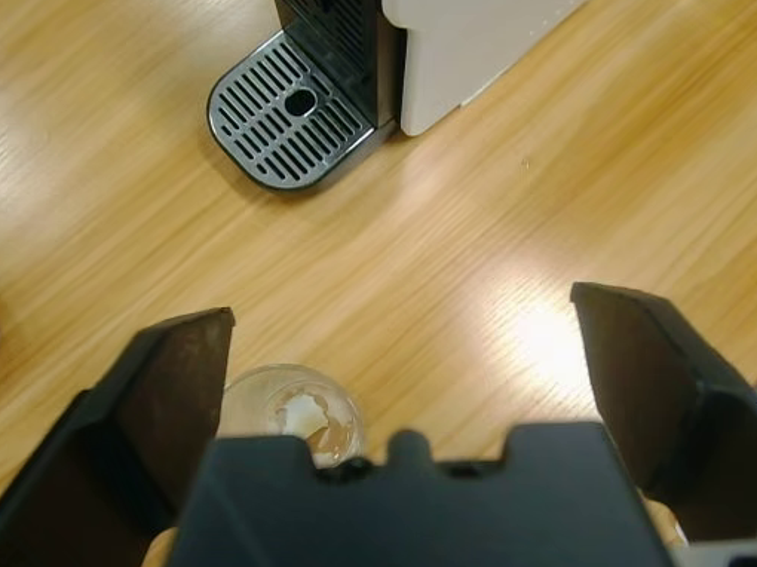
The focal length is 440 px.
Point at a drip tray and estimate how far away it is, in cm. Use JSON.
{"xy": [284, 120], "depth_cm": 25.8}
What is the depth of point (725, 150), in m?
0.30
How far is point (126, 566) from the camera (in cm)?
8.0
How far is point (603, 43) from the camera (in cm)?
30.0
